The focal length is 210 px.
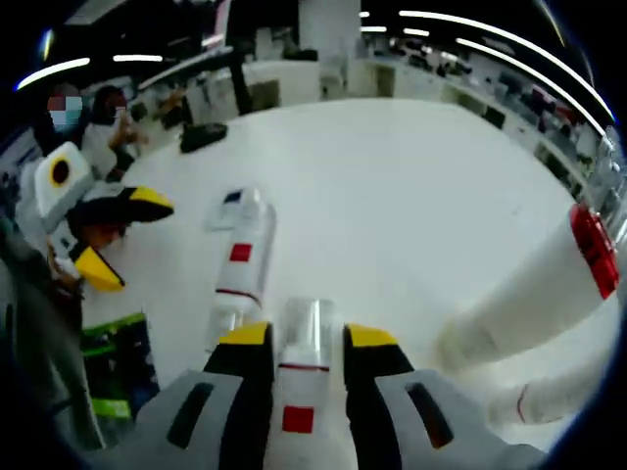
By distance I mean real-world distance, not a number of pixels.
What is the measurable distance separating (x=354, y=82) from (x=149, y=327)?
373.8cm

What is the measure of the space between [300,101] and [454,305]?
6.806 feet

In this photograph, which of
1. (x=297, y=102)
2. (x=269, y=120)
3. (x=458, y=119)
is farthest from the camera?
(x=297, y=102)

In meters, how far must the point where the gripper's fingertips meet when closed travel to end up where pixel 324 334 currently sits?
0.021

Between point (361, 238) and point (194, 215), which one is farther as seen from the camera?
point (194, 215)

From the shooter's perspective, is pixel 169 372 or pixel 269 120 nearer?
pixel 169 372

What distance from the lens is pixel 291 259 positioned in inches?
6.56

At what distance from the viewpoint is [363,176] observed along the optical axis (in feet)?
0.766

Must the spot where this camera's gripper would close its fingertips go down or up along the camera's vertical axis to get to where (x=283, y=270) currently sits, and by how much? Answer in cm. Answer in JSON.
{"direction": "up", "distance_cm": 2.8}

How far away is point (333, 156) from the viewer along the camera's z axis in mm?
265

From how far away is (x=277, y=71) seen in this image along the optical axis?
54.84 inches

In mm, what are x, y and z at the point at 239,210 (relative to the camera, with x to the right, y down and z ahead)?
(-73, -27, 206)

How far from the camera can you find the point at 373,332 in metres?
0.090

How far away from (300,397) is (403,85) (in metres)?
3.119

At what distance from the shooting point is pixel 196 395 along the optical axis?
1.85 inches

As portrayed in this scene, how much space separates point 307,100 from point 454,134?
178.3 cm

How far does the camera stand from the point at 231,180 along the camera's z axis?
9.52 inches

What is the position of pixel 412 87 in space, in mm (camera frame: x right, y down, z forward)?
(1309, -1888, 1910)

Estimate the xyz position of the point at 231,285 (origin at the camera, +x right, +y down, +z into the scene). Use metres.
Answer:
(-0.049, 0.031, 0.121)

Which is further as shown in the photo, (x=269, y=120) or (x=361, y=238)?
(x=269, y=120)

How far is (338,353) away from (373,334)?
0.045 m

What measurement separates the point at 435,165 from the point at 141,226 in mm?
413

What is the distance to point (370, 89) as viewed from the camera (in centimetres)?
268.2

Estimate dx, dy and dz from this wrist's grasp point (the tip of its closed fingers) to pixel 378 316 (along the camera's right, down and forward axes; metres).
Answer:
(0.037, 0.002, 0.006)

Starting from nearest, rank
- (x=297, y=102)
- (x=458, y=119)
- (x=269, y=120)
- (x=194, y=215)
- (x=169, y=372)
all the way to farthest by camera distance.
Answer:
(x=169, y=372) → (x=194, y=215) → (x=269, y=120) → (x=458, y=119) → (x=297, y=102)

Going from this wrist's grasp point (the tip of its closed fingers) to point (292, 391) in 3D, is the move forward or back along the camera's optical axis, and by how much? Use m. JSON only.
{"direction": "back", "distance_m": 0.046}

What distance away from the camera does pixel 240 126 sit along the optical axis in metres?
0.364
